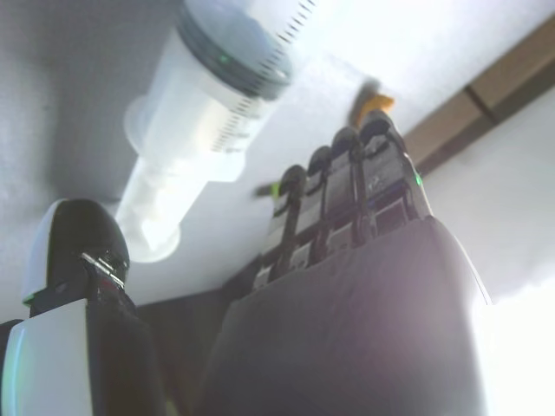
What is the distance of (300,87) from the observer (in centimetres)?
25.9

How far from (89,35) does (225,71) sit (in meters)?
0.09

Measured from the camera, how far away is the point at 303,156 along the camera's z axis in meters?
0.36

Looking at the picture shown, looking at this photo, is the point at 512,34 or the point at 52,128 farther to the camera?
the point at 512,34

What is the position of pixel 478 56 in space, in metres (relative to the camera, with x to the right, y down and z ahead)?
(0.211, -0.191, 0.327)

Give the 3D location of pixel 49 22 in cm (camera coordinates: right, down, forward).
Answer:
(-13.3, -10.8, 14.9)

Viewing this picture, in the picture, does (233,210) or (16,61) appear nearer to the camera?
(16,61)

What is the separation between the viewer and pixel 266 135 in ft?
0.98

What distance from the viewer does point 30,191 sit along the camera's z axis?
0.778 feet

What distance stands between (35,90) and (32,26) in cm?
4.2

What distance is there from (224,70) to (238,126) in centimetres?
3.6

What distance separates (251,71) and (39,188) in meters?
0.22

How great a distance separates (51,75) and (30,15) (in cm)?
3.6

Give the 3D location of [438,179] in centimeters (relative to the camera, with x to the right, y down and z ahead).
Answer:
(26.3, -7.7, 53.0)

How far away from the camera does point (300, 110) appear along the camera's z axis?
286 millimetres

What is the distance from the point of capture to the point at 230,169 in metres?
0.21

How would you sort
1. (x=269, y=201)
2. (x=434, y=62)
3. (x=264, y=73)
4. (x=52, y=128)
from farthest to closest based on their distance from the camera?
(x=269, y=201)
(x=434, y=62)
(x=52, y=128)
(x=264, y=73)

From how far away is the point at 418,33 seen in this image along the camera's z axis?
10.22 inches

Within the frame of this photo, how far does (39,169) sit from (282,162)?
22.9 cm

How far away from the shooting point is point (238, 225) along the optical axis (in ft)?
1.53

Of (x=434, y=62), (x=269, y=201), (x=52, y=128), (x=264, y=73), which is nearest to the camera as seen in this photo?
(x=264, y=73)

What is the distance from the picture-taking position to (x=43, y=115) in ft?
0.62

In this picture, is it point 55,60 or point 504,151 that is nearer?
point 55,60
